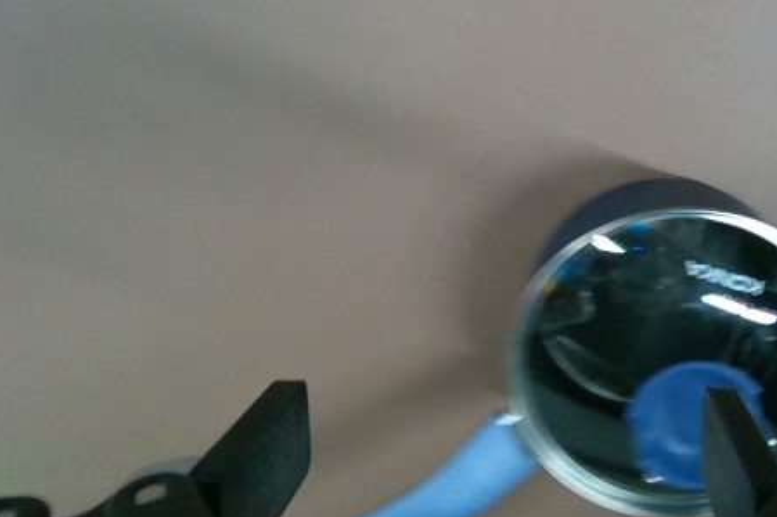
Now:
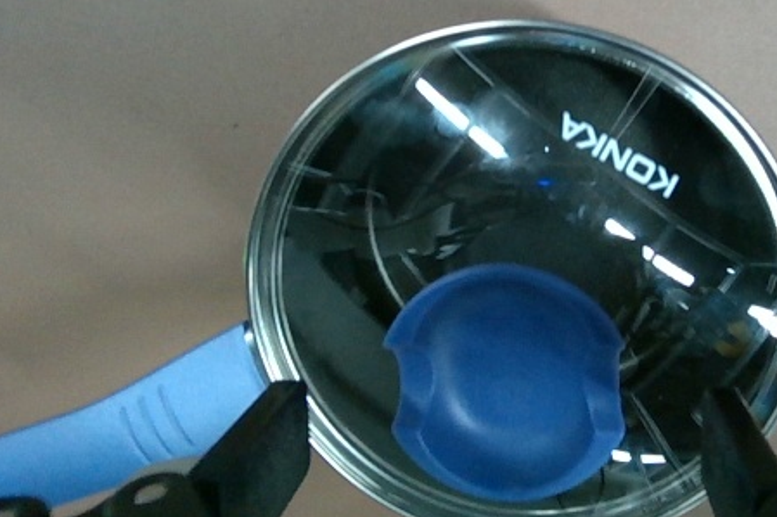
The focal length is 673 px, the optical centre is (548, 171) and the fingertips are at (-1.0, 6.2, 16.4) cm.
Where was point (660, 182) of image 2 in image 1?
[753, 287]
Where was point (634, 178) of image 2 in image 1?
[736, 289]
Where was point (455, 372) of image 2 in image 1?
[670, 429]
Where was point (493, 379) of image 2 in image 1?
[688, 424]
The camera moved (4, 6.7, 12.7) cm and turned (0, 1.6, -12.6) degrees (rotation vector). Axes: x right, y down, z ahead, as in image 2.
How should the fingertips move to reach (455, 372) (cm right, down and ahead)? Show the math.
In image 1: (670, 429)
Lens distortion: small
With the camera's turn undone = (670, 429) rotated by (0, -1.6, 12.6) degrees = (592, 446)
Parallax in x = 592 - 455 = 137 px
Pixels from centre = 592 - 548 = 44 px
Depth = (focal length * move right - pixels from centre * move ahead) / parallax = (673 * 4 - 44 * 12.7) / 137 = (2692 - 558.8) / 137 = 2133.2 / 137 = 15.6 cm
Right of the camera = (x - centre x) * depth / focal length = (455 - 548) * 15.6 / 673 = -2.2 cm
Down from the camera = (y - centre y) * depth / focal length = (372 - 171) * 15.6 / 673 = 4.7 cm
Offset = (right, down, depth) - fingertips = (-2.2, 4.7, 15.6) - (-1.0, 6.2, 16.4) = (-1.2, -1.5, -0.8) cm
Between the fingers? maybe
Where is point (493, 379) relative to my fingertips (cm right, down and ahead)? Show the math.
In image 1: (688, 424)
Lens distortion: small
With the camera's turn undone = (688, 424) rotated by (0, -1.6, 12.6) degrees = (610, 445)
Parallax in x = 610 - 493 = 117 px
Pixels from centre = 610 - 548 = 62 px
Depth = (focal length * move right - pixels from centre * move ahead) / parallax = (673 * 4 - 62 * 12.7) / 117 = (2692 - 787.4) / 117 = 1904.6 / 117 = 16.3 cm
Right of the camera = (x - centre x) * depth / focal length = (493 - 548) * 16.3 / 673 = -1.3 cm
Down from the camera = (y - centre y) * depth / focal length = (379 - 171) * 16.3 / 673 = 5.0 cm
Offset = (right, down, depth) - fingertips = (-1.3, 5.0, 16.3) - (-1.0, 6.2, 16.4) = (-0.3, -1.2, -0.1) cm
Between the fingers? maybe
